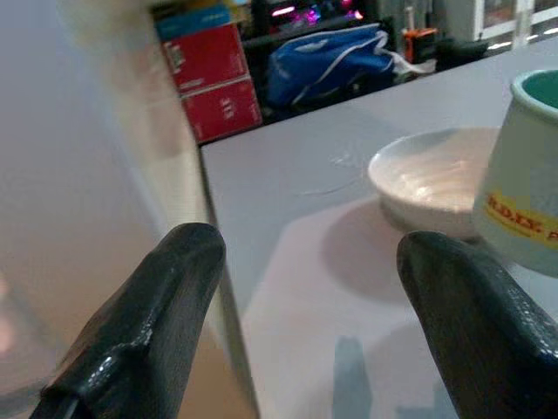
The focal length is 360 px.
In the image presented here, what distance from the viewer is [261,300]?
0.305 metres

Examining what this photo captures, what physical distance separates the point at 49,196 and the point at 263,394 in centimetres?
17.6

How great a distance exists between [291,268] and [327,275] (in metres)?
0.036

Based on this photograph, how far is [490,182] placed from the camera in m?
0.200

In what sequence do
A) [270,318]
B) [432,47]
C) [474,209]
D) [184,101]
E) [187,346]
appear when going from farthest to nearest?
[432,47], [184,101], [270,318], [474,209], [187,346]

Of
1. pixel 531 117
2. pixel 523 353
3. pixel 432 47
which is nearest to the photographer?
pixel 523 353

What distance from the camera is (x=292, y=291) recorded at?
30.5cm

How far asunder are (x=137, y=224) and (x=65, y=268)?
0.046 meters

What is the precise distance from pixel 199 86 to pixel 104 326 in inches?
27.23

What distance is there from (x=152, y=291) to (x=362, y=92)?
2.733 ft

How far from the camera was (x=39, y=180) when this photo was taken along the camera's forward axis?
0.161 meters

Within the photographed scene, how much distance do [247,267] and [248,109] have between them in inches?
18.58

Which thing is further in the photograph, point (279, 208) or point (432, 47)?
point (432, 47)

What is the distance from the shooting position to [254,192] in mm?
475

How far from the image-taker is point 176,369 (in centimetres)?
7.1

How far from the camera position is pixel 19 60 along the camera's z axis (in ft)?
0.454

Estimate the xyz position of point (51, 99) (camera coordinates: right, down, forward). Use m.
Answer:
(-0.100, -0.048, 0.147)

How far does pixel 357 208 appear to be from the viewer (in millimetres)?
389

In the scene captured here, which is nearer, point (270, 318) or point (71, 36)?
point (71, 36)

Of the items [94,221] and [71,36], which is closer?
[71,36]

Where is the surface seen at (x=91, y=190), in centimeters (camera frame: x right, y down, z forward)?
(-9.5, -1.0, 17.0)

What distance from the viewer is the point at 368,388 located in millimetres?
219

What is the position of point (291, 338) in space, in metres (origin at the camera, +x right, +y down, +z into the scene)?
(0.004, 0.095, 0.265)
